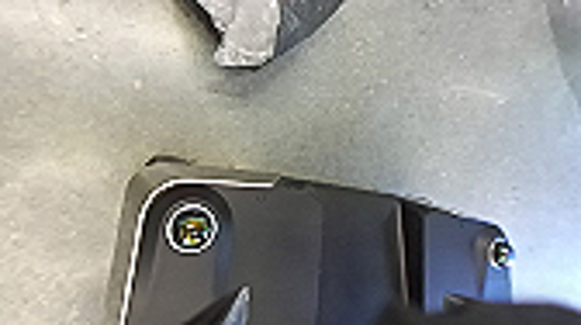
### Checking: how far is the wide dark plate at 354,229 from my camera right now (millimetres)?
511 mm

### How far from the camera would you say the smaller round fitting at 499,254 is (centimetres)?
56.6 cm

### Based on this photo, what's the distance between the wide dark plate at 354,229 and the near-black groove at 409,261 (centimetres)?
11.3 cm

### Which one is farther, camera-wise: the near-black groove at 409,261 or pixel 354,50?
pixel 354,50

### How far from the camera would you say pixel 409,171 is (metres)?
0.895 m

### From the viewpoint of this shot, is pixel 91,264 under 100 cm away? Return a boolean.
true

